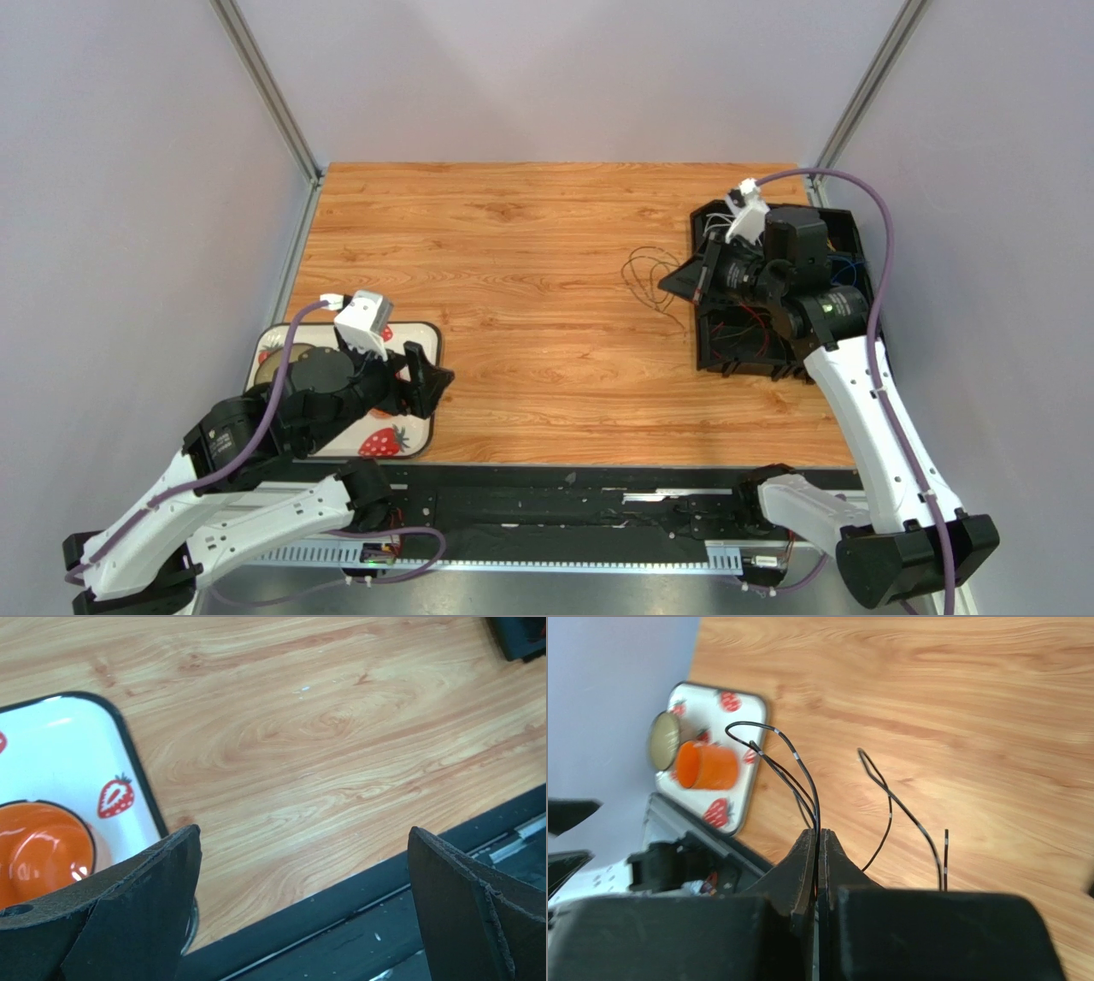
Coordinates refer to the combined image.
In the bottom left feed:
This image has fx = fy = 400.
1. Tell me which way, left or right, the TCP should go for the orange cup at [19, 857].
Left
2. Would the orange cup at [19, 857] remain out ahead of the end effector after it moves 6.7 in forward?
Nope
